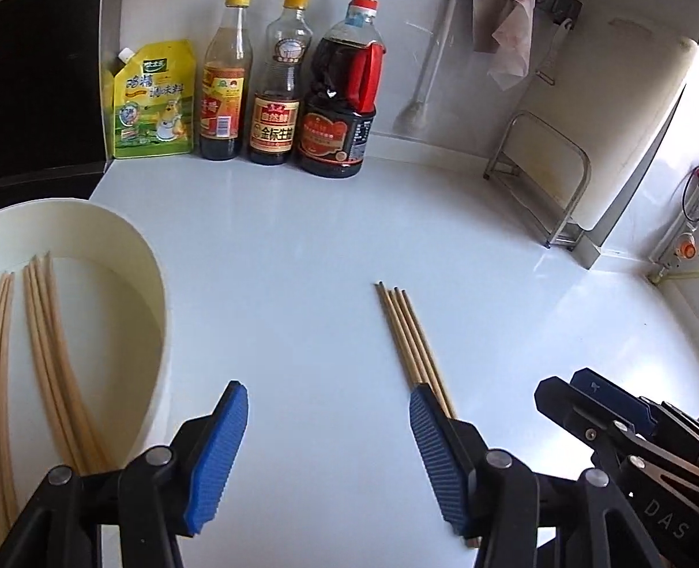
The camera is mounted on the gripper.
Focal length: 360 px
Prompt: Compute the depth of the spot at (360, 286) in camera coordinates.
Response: ~13.3 inches.

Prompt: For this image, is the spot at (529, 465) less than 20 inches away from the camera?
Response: Yes.

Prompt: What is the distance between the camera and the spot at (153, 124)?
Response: ~16.2 inches.

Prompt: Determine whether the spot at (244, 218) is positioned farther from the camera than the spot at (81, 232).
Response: Yes.

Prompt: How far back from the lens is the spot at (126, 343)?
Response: ~8.1 inches.

